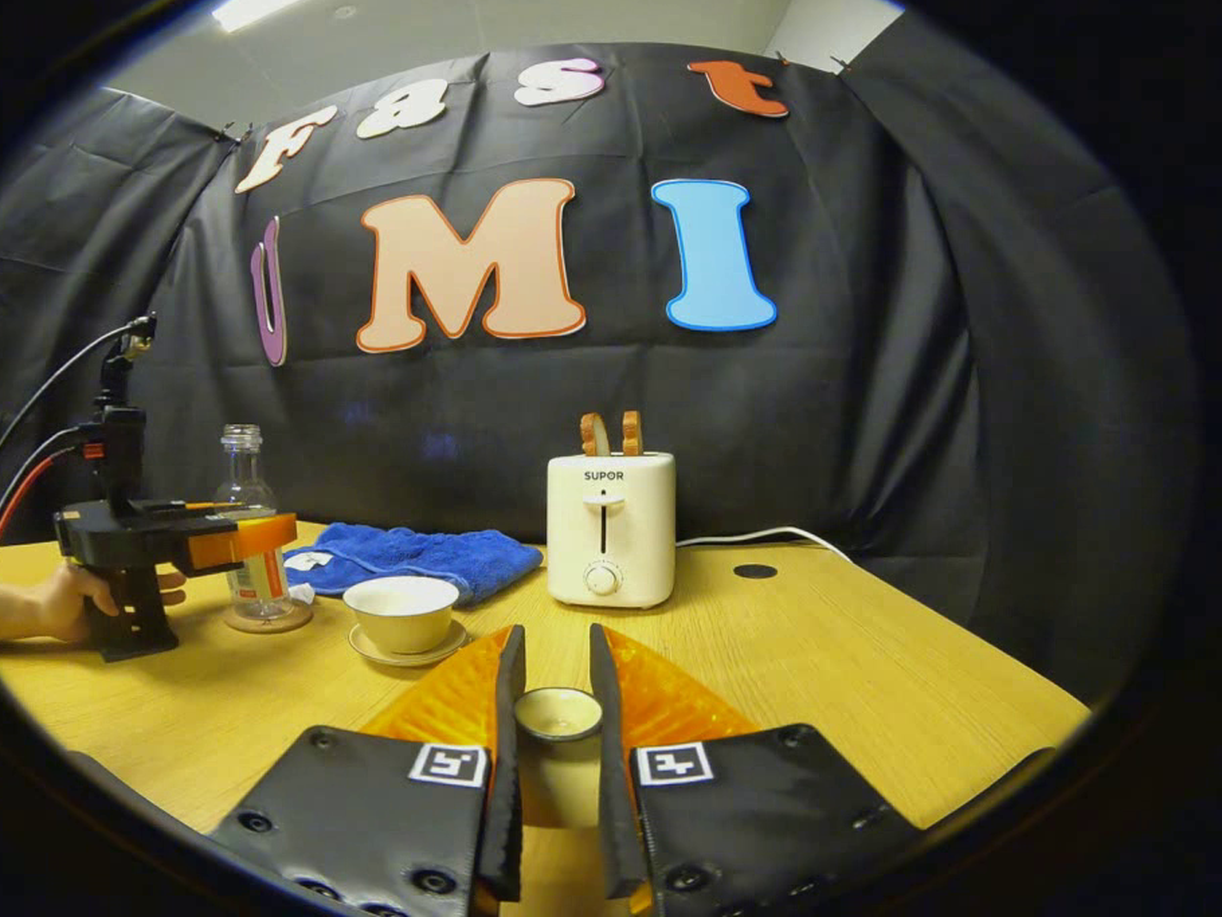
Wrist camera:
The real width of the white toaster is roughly 129 mm.
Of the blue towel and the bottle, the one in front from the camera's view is the bottle.
